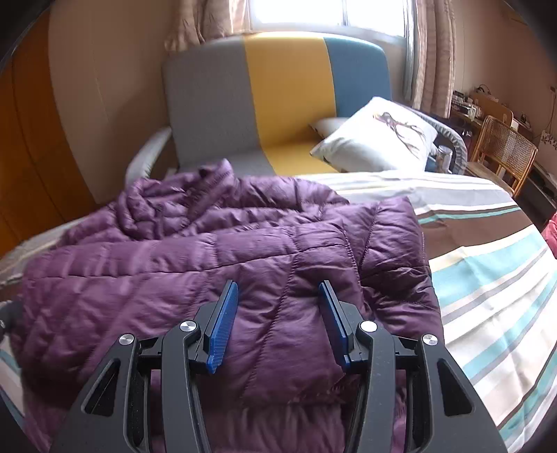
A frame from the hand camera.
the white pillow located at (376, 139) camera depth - 54.4 cm.
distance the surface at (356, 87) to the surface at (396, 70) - 56.0 cm.
